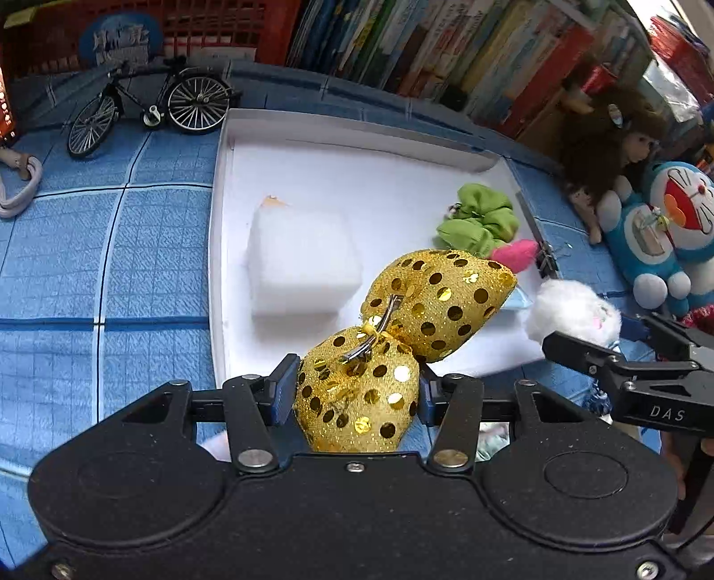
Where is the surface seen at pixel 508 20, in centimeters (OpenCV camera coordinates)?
(20.2, -34.4, 30.0)

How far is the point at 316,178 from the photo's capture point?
0.273 meters

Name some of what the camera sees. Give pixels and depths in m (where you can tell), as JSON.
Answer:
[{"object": "white foam block", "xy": [304, 263], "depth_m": 0.186}, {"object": "shallow white cardboard tray", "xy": [219, 223]}, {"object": "blue plush cat", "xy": [661, 232]}, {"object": "blue checked cloth", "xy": [112, 268], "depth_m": 0.183}, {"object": "green fabric scrunchie", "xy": [482, 219], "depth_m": 0.272}, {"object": "metal hair clip", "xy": [385, 317], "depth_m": 0.134}]

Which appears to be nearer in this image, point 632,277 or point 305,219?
point 305,219

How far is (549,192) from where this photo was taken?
422mm

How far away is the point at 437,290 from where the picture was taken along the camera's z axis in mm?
127

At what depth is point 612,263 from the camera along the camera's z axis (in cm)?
41.6

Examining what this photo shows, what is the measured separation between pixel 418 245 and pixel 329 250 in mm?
111

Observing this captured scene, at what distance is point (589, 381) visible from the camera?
29.2 centimetres

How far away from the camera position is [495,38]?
1.089 feet

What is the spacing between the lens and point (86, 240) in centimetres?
18.2

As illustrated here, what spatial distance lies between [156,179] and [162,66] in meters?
0.140

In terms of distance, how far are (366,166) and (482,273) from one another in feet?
0.685

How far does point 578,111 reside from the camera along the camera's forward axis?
0.367 metres

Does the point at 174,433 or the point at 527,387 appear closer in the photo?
the point at 174,433

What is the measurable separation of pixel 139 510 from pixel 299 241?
0.166 meters

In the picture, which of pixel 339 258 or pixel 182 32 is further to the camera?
pixel 182 32

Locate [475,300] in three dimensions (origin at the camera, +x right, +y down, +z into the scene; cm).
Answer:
(4.6, 0.7, 12.1)
